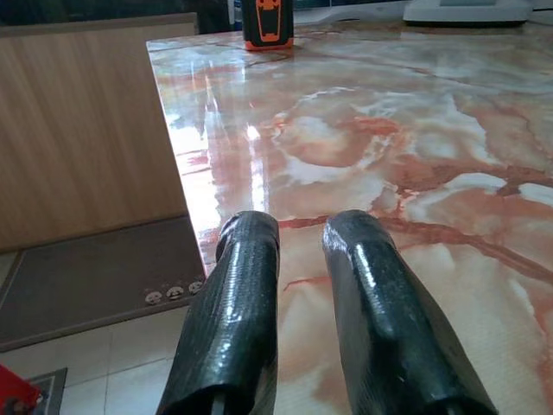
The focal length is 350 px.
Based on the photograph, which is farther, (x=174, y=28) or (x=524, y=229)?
(x=174, y=28)

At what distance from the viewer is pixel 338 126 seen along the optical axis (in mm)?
288

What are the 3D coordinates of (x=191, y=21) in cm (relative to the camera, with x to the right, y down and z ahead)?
(-25.0, -52.4, 97.9)

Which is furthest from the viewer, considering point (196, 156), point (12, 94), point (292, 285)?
point (12, 94)

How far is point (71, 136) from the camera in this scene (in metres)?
1.04

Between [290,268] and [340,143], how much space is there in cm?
13.7

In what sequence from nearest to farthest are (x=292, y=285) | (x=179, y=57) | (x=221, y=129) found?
1. (x=292, y=285)
2. (x=221, y=129)
3. (x=179, y=57)

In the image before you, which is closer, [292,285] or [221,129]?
[292,285]

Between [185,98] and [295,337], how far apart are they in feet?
1.01

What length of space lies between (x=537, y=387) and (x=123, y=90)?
3.708 ft

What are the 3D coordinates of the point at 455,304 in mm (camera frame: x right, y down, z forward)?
(69, 38, 136)

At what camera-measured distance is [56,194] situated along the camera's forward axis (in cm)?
111.1

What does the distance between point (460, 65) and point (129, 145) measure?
0.97 meters

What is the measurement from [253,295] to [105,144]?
3.826ft

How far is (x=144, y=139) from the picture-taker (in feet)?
3.63

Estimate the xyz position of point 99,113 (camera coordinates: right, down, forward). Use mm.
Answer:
(-536, -276, 1030)

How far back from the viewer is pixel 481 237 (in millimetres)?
168

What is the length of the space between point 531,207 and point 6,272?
1361mm

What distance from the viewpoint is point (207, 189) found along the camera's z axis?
0.21m

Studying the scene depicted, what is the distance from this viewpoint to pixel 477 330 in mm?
126

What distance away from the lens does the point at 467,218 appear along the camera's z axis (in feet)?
0.59

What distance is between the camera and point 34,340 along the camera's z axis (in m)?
0.90

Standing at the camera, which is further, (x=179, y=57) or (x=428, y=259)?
(x=179, y=57)
